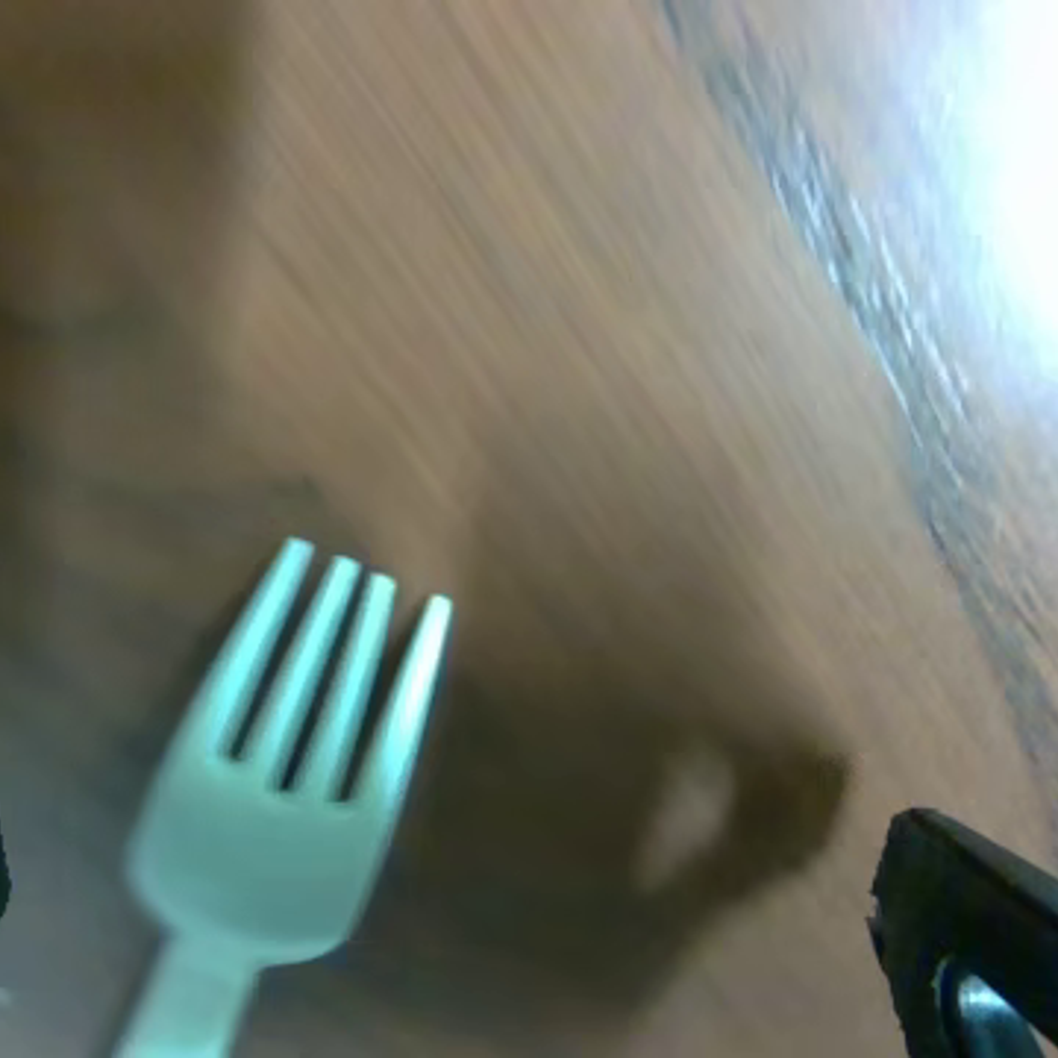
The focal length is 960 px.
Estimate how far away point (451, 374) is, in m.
0.086
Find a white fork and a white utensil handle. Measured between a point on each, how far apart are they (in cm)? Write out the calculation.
White fork: at (254, 853), depth ≈ 10.1 cm
White utensil handle: at (195, 994), depth ≈ 12.6 cm
Gap across the image ≈ 3.0 cm
Depth gap = 12.6 − 10.1 = 2.5 cm
Total distance = √(gap across the image² + depth gap²) = √(3.0² + 2.5²) = 3.9 cm
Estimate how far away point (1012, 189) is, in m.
0.074
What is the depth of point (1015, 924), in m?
0.074
